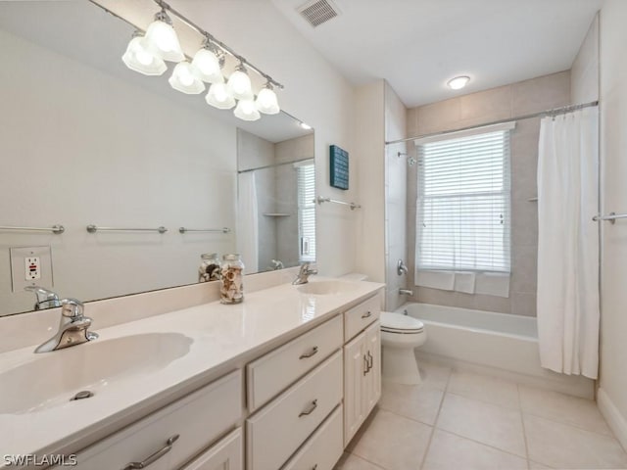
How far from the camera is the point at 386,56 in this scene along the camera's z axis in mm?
2111

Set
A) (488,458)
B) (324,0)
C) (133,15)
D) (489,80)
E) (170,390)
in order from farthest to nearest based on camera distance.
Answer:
(489,80) → (324,0) → (488,458) → (133,15) → (170,390)

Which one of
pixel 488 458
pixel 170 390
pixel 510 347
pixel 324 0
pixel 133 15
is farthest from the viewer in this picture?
pixel 510 347

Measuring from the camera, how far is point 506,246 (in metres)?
2.56

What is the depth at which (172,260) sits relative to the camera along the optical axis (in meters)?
1.15

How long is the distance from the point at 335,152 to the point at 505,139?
1703mm

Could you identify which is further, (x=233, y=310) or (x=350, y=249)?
(x=350, y=249)

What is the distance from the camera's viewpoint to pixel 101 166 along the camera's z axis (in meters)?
0.95

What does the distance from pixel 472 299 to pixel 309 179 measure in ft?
6.90

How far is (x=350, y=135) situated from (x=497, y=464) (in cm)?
242

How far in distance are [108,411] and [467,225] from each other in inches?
117

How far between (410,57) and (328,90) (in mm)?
687

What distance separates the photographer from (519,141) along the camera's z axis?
2516 millimetres

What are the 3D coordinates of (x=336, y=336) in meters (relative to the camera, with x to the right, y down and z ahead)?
(0.10, 0.45, 1.20)

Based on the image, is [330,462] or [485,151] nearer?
[330,462]

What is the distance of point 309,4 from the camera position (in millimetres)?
1618

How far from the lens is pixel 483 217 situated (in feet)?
8.68

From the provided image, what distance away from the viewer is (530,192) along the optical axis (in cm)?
249

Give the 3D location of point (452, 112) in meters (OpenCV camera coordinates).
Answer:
(1.44, -1.28, 2.80)

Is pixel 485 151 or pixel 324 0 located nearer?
pixel 324 0

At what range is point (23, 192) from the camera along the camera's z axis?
792 millimetres

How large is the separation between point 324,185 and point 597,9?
2.01 m

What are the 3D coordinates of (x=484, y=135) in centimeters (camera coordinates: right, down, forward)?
(166, -97, 262)
